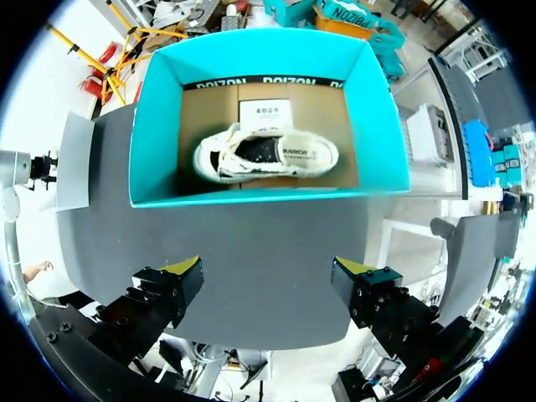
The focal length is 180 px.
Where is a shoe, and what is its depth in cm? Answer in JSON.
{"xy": [231, 157], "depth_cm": 26.0}
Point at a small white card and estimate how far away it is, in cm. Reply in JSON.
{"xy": [266, 113], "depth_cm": 34.4}
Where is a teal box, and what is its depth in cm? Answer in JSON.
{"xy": [181, 64], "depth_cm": 24.7}
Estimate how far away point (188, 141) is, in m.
0.340
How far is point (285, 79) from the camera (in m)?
0.326
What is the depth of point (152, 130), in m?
0.239
